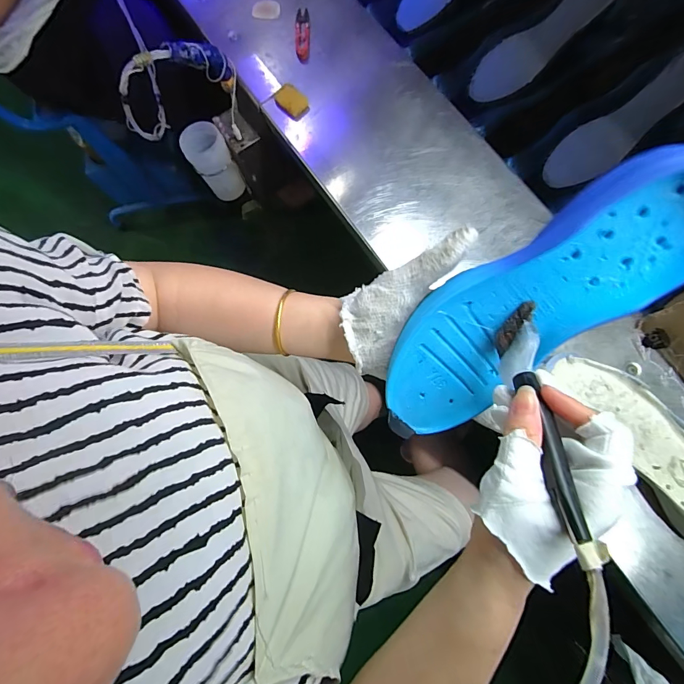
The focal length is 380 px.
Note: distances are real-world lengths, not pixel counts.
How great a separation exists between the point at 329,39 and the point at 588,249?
1.988 feet

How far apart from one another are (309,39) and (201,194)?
29.86 inches

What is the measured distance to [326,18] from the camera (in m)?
0.634

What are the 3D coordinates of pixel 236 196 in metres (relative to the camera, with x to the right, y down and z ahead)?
(-0.212, -0.294, 0.767)

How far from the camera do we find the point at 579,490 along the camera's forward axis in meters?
0.207

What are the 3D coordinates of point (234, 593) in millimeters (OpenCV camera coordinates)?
(-46, 107, 163)

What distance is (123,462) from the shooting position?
0.156 meters

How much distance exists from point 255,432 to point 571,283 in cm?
23.1

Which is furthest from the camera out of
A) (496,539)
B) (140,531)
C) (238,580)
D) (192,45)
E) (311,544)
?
(192,45)

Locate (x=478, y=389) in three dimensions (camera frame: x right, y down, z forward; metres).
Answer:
(0.110, 0.038, 0.306)

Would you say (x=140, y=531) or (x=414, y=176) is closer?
(x=140, y=531)

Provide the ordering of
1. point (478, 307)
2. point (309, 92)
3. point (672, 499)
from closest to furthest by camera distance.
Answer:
1. point (478, 307)
2. point (672, 499)
3. point (309, 92)

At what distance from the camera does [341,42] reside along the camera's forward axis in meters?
0.627

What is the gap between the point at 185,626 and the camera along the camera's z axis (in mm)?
136

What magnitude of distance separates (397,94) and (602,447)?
593 mm

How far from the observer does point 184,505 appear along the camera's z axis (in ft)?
0.513

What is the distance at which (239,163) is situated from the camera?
697 mm

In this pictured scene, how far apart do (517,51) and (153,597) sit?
79.6 cm

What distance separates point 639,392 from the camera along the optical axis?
459 millimetres

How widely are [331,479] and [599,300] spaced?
227 mm

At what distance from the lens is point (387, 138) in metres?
0.585

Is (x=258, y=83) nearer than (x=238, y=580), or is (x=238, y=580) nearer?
(x=238, y=580)

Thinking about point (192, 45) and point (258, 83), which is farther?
point (258, 83)
